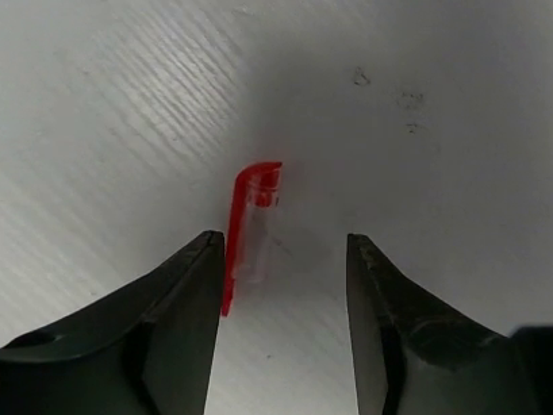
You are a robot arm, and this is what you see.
The camera is separated from the surface at (306, 322) by 0.167m.
The distance from the surface at (306, 322) to the surface at (18, 139) is 0.101m.
The surface at (269, 127) is at a depth of 0.148m.
The surface at (18, 139) has a depth from the camera of 0.156m.
Looking through the camera, the surface at (8, 149) is about 0.158m away.
The camera sees the surface at (468, 106) at a depth of 0.141m.
